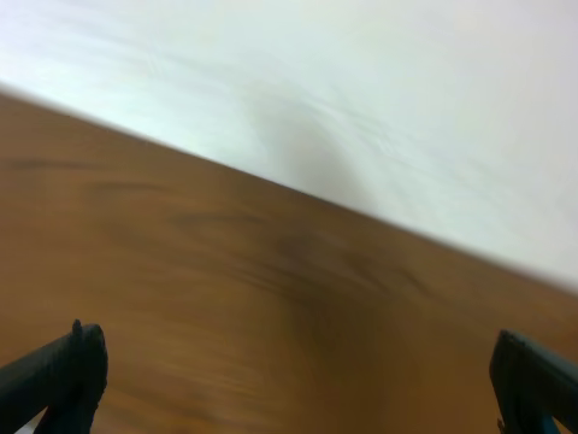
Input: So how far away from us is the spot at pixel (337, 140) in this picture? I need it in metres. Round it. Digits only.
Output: 0.46
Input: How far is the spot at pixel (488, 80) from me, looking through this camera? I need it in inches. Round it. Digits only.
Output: 14
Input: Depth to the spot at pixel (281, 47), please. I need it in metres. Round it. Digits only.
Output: 0.38
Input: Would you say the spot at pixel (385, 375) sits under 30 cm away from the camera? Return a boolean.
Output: False
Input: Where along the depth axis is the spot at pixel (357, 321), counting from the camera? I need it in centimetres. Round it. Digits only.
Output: 47
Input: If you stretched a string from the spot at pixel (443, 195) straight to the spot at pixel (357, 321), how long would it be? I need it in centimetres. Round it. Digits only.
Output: 20
